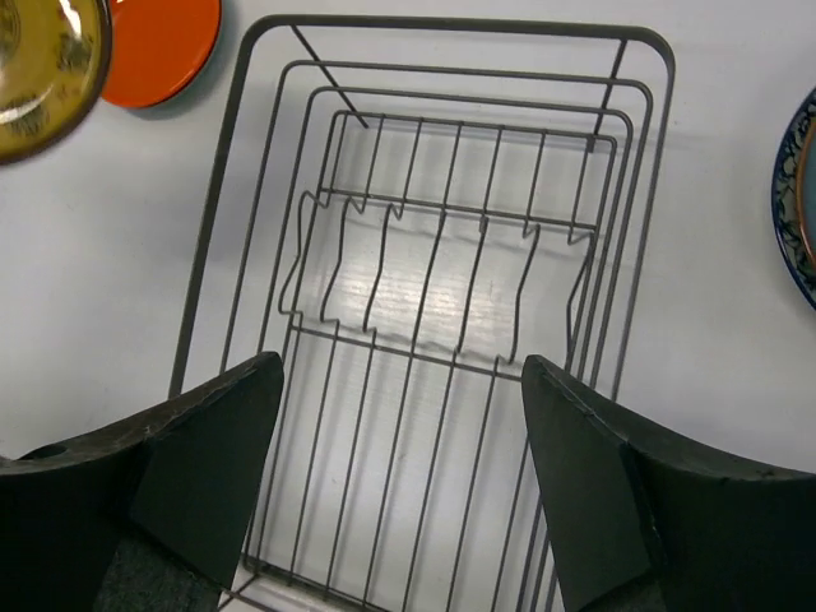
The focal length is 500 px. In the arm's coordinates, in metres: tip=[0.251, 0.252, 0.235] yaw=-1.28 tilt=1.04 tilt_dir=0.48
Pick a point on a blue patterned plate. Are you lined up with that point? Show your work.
Blue patterned plate: at (783, 190)
Going straight down, the gripper lands at: (506, 370)
Error right in the picture ≈ 0.164 m
Error up in the picture ≈ 0.099 m
Picture right, in the arm's axes = (cos(yaw), sin(yaw)) = (cos(-1.28), sin(-1.28)) = (0.287, -0.958)
Picture up, in the arm's axes = (-sin(yaw), cos(yaw)) = (0.958, 0.287)
Move = error right × picture right + error up × picture up = 0.164 × (0.287, -0.958) + 0.099 × (0.958, 0.287) = (0.142, -0.129) m
New position = tip + move = (0.251, 0.252) + (0.142, -0.129) = (0.393, 0.123) m
Distance to move = √(0.142² + (-0.129)²) = 0.192 m
Lined up (within 0.02 m)? 0.192 ≥ 0.02, so no
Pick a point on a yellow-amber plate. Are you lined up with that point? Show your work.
Yellow-amber plate: at (55, 41)
Going straight down, the gripper lands at: (506, 370)
Error right in the picture ≈ -0.197 m
Error up in the picture ≈ 0.166 m
Picture right, in the arm's axes = (cos(yaw), sin(yaw)) = (cos(-1.28), sin(-1.28)) = (0.287, -0.958)
Picture up, in the arm's axes = (-sin(yaw), cos(yaw)) = (0.958, 0.287)
Move = error right × picture right + error up × picture up = -0.197 × (0.287, -0.958) + 0.166 × (0.958, 0.287) = (0.102, 0.236) m
New position = tip + move = (0.251, 0.252) + (0.102, 0.236) = (0.353, 0.488) m
Distance to move = √(0.102² + 0.236²) = 0.257 m
Lined up (within 0.02 m)? 0.257 ≥ 0.02, so no
